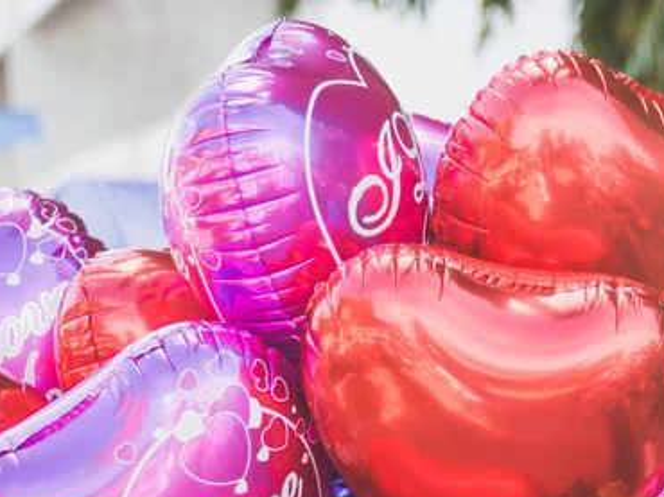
Q1. Point column 90, row 354 and the heart-shaped foil balloon at column 499, row 401: which one is nearer to the camera? Format: JSON
A1. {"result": "heart-shaped foil balloon at column 499, row 401"}

Q2. So how far away from us is the magenta balloon at column 289, row 178 in this picture? (Unit: feet) Round it. Format: JSON
A2. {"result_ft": 6}

Q3. In this picture, how far from the camera is point column 300, row 485? (Unit: feet) Round it. Format: JSON
A3. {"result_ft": 6}

Q4. Give the depth of point column 350, row 237 relative to the camera. (Unit: feet) Round it. Format: JSON
A4. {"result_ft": 6}

